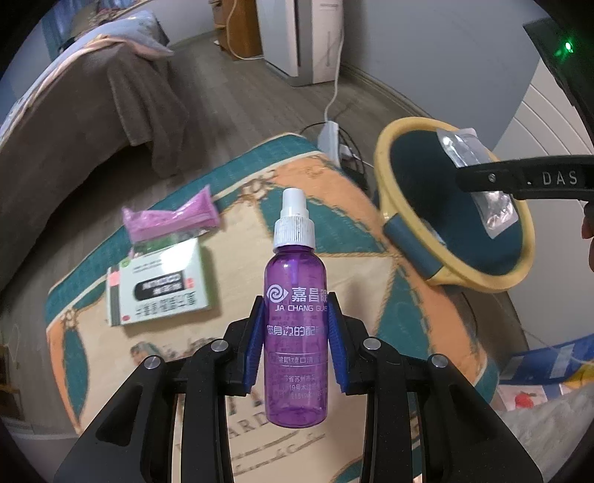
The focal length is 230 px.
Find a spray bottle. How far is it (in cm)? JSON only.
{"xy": [296, 337], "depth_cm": 9.2}
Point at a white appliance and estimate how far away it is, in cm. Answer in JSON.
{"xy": [310, 54], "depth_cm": 68.2}
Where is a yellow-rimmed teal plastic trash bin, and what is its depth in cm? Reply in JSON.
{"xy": [415, 173], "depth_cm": 33.8}
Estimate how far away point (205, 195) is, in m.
0.226
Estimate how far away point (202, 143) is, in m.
0.655
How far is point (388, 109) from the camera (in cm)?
71.7
